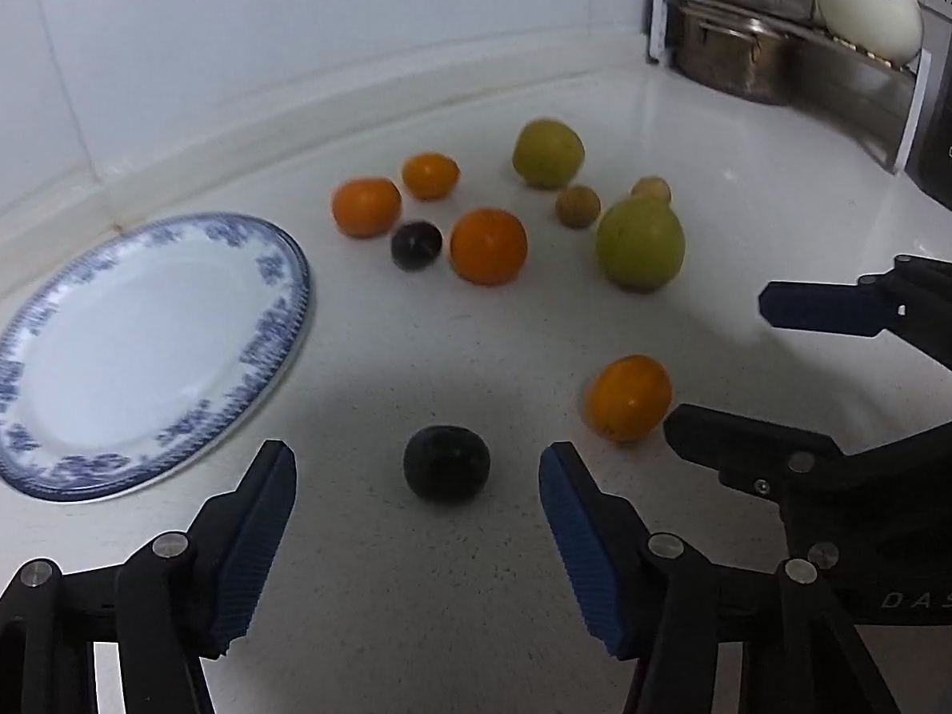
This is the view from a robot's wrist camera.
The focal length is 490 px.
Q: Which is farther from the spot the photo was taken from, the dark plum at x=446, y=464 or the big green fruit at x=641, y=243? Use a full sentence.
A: Of the pair the dark plum at x=446, y=464 and the big green fruit at x=641, y=243, the one farther out is the big green fruit.
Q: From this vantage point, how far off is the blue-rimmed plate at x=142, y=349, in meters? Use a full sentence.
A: From where the picture was taken, the blue-rimmed plate at x=142, y=349 is about 0.239 meters away.
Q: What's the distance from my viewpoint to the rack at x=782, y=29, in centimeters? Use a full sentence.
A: In camera coordinates, the rack at x=782, y=29 has a depth of 39.4 centimeters.
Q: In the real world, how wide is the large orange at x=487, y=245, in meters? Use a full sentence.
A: The real width of the large orange at x=487, y=245 is roughly 0.041 meters.
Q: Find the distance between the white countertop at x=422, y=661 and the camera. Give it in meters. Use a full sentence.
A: From the lens, the white countertop at x=422, y=661 is about 0.131 meters away.
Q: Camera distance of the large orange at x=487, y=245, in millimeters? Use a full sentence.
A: The distance between the lens and the large orange at x=487, y=245 is 237 millimeters.
